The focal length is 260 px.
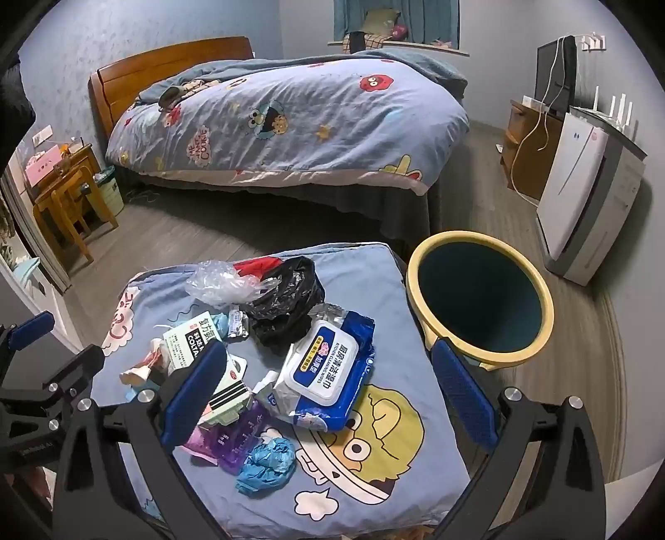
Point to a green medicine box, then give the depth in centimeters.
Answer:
(186, 345), 25.8 centimeters

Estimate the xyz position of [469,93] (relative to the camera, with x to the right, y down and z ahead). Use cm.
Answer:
(155.2, -198.0, 198.6)

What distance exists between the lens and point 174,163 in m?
0.864

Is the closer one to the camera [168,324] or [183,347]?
[183,347]

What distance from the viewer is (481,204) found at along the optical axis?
99.7 cm

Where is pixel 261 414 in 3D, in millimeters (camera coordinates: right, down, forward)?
(-74, 157, 244)

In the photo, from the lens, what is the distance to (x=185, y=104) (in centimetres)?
76.2

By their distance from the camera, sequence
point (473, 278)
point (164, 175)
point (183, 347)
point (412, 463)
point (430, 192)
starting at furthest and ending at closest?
point (164, 175)
point (430, 192)
point (473, 278)
point (183, 347)
point (412, 463)

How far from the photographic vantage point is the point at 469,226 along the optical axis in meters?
0.877

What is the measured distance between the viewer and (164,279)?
1.287 ft

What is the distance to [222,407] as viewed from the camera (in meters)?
0.215

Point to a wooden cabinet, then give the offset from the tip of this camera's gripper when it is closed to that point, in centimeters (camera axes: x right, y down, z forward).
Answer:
(523, 153), offset (102.0, -66.2, 80.9)

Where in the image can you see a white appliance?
(582, 200)

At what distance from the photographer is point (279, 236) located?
853 mm

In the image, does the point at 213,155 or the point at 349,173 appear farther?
the point at 213,155

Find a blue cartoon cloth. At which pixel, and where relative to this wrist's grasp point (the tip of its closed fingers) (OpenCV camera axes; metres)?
(416, 457), offset (0.093, 0.164, 0.082)

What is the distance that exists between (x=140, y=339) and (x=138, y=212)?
1177mm

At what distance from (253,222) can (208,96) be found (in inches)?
21.32

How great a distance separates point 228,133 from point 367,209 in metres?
0.508

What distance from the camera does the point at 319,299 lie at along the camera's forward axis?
0.297m

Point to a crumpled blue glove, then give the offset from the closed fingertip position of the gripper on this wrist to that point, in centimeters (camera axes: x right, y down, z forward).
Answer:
[268, 459], offset (-6.1, 14.7, 6.7)

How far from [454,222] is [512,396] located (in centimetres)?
96.4

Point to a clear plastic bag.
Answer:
(220,283)
